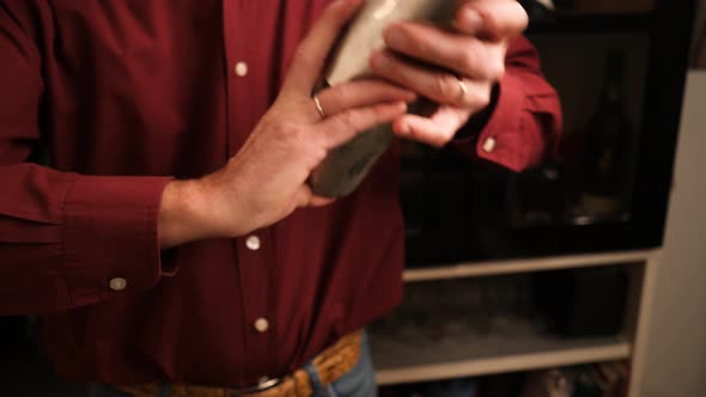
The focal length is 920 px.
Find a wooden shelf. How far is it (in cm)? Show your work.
Location: (486, 356)
Edges: (373, 361), (630, 347)
Apparent span = sqrt((630 - 373)^2 + (361 - 347)^2) = 257 px
Actual span ≈ 38.8 cm
Depth = focal length * actual span / apparent span = 920 * 38.8 / 257 = 138.9 cm
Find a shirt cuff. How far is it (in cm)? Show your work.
Location: (113, 237)
Edges: (99, 300), (125, 177)
Apparent span = sqrt((125 - 99)^2 + (300 - 177)^2) = 126 px
Actual span ≈ 10.8 cm
Depth = focal length * actual span / apparent span = 920 * 10.8 / 126 = 78.9 cm
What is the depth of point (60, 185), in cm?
78.1
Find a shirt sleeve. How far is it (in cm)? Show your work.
Location: (516, 116)
Edges: (499, 164), (536, 52)
Apparent span = sqrt((536 - 499)^2 + (164 - 52)^2) = 118 px
Actual span ≈ 12.3 cm
Depth = focal length * actual span / apparent span = 920 * 12.3 / 118 = 95.9 cm
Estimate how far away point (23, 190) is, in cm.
77.2
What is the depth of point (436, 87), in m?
0.715
